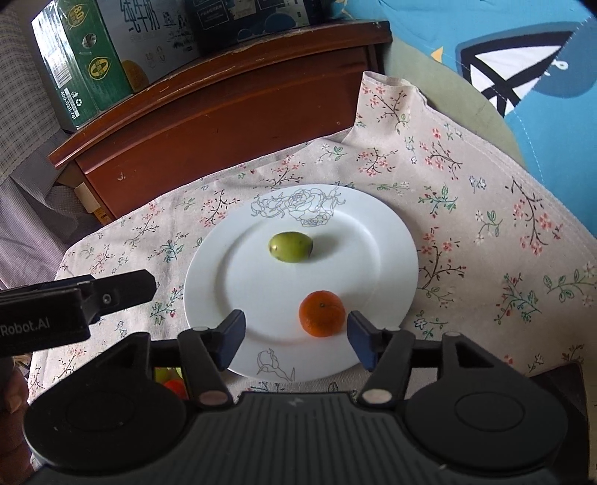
Prompt: Estimate how far from the lens the surface at <193, 149> is.
Options: 0.336 meters | 0.720 meters
Response: 0.336 meters

Prompt: Distance of the floral cloth at <485, 194> from the lens?
Options: 0.087 meters | 0.184 meters
Response: 0.184 meters

Prompt: i need the depth for the surface at <292, 239>
Options: 0.399 meters | 0.234 meters
Response: 0.234 meters

Prompt: Does the surface at <317, 477> appear closer to the camera than the surface at <81, 311> in this picture?
Options: Yes | No
Response: Yes

Prompt: Along the viewing direction, how far away is the surface at <388, 102>?
Options: 0.263 meters | 0.094 meters | 0.157 meters
Response: 0.263 meters

